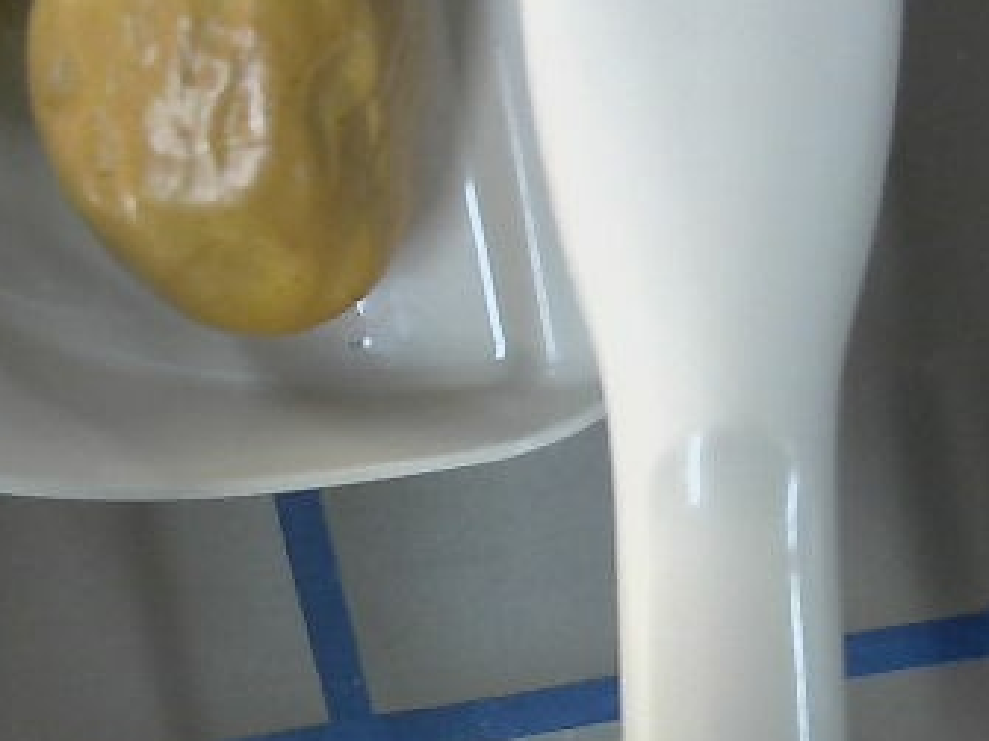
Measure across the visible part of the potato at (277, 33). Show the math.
Physical size ≈ 6.3 cm
Endpoints: (30, 33), (420, 33)
Apparent size = 420 − 30 = 390 px
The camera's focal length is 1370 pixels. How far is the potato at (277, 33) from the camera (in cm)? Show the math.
Depth = focal length × physical size / apparent size = 1370 × 6.3 / 390 = 22.1 cm
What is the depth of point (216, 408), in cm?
27.7
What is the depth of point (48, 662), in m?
0.29
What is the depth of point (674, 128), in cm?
14.0
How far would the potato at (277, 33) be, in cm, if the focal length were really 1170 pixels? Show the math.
Depth = focal length × physical size / apparent size = 1170 × 6.3 / 390 = 18.9 cm
